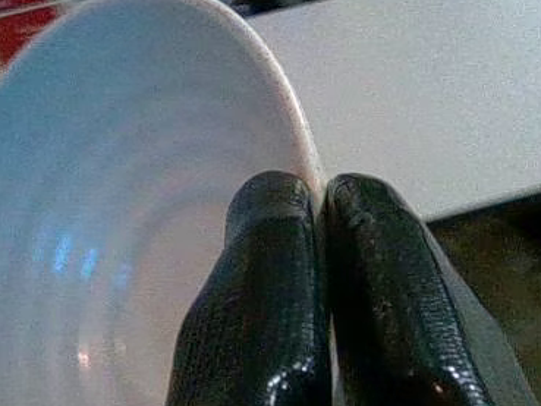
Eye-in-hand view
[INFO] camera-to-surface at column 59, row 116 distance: 16.9 cm.
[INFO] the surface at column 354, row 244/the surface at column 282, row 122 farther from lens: The surface at column 282, row 122.
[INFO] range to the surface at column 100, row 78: 16.2 cm.
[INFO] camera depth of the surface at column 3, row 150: 17.2 cm.
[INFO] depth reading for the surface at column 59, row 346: 17.6 cm.
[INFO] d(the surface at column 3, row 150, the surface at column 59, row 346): 6.0 cm.
